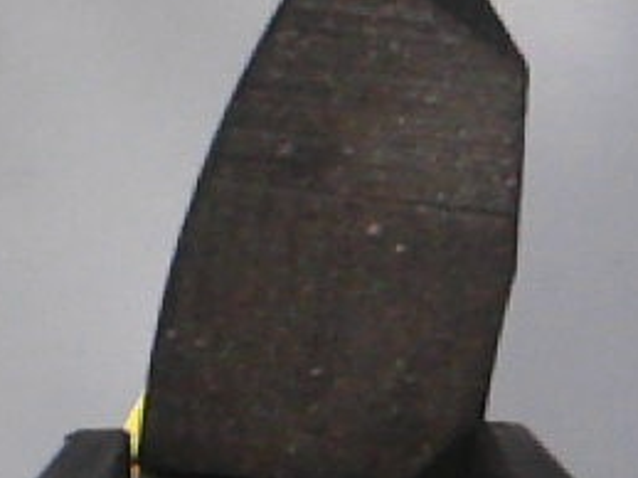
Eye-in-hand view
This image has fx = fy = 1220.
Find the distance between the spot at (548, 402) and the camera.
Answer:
Its depth is about 1544 mm.
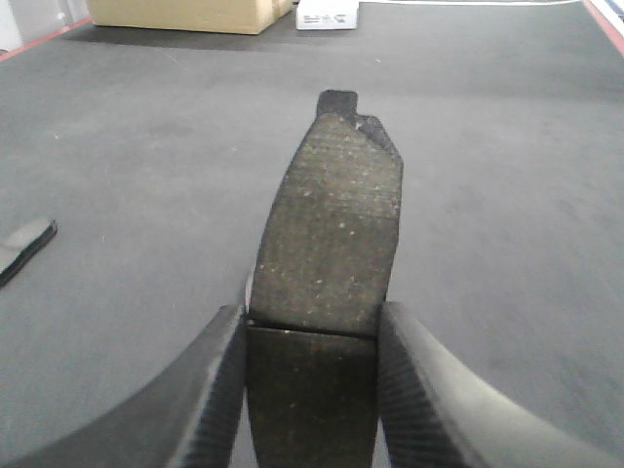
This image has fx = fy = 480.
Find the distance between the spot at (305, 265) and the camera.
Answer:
Its depth is about 123 mm.
